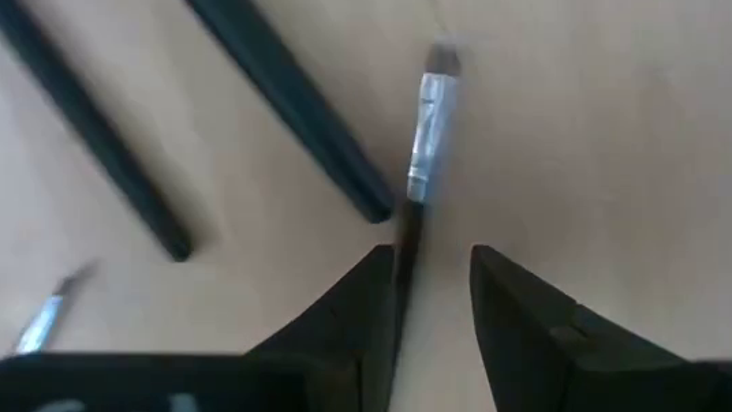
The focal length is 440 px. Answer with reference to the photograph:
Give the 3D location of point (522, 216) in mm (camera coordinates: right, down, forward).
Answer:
(38, 2, 106)

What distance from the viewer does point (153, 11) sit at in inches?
4.28

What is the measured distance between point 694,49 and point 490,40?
0.04 meters

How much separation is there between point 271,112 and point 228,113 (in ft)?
0.04

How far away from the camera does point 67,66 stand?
114 mm

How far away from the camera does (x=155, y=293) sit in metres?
0.12

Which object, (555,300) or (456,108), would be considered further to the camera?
(456,108)

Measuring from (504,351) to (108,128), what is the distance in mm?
107

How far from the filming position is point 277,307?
119 mm

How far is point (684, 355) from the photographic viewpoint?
108 millimetres

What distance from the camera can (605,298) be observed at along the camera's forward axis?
0.11 m

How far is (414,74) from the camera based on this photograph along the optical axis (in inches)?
4.07

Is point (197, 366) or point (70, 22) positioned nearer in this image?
point (197, 366)

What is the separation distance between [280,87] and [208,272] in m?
0.05

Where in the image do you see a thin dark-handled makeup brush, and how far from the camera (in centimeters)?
(418, 148), 10.7 centimeters

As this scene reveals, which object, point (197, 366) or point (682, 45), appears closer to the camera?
point (197, 366)

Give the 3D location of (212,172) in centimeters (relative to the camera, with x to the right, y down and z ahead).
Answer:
(-3.9, -0.9, 11.5)

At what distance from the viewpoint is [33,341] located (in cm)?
12.9
